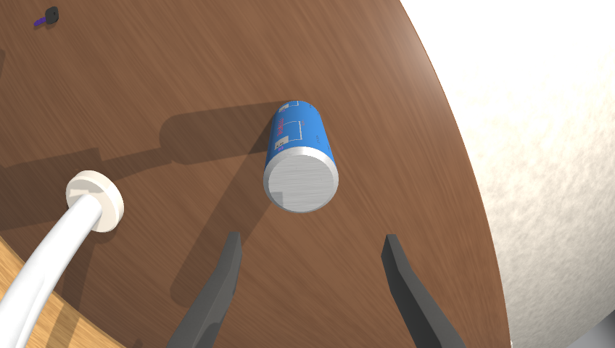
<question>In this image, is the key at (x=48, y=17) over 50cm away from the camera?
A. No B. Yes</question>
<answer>A. No</answer>
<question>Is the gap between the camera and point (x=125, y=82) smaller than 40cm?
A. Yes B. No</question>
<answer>A. Yes</answer>
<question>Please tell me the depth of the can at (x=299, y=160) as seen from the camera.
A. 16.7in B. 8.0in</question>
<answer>B. 8.0in</answer>
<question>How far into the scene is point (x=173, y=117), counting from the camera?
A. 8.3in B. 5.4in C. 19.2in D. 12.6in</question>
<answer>D. 12.6in</answer>
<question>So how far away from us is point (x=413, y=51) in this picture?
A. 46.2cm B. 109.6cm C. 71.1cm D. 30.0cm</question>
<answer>D. 30.0cm</answer>
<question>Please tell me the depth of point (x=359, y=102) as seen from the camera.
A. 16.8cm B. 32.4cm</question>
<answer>B. 32.4cm</answer>
